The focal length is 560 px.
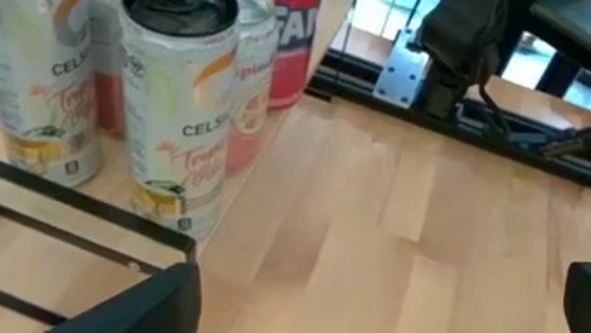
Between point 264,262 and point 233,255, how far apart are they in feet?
0.100

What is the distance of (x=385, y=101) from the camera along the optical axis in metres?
0.715

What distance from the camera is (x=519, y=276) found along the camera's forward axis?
1.879 ft

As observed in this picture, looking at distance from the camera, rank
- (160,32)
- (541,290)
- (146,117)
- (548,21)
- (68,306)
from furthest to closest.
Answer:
(548,21), (541,290), (68,306), (146,117), (160,32)

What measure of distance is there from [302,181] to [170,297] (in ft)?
1.734

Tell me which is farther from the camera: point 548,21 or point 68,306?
point 548,21

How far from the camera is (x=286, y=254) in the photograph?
0.548 meters

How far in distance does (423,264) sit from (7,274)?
0.385m

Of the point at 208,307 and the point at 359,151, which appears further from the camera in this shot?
the point at 359,151

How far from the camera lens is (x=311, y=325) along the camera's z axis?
49.9 centimetres

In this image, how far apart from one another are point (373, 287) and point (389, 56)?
1.250 feet

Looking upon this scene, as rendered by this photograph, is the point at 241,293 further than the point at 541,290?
No

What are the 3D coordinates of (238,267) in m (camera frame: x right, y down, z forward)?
(-0.053, 0.096, 0.529)

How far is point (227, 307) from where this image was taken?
1.632 ft

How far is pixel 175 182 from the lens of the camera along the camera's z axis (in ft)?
1.037

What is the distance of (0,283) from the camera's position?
1.579 ft

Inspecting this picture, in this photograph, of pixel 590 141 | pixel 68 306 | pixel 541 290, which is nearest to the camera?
pixel 68 306

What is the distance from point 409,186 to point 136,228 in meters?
0.385

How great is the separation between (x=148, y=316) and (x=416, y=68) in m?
0.732

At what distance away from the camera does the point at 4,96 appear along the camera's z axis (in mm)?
317

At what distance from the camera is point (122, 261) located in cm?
35.6

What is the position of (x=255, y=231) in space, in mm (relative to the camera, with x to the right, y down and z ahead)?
(-39, 65, 562)

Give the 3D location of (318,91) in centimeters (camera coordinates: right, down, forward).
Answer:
(3.0, -9.7, 73.4)
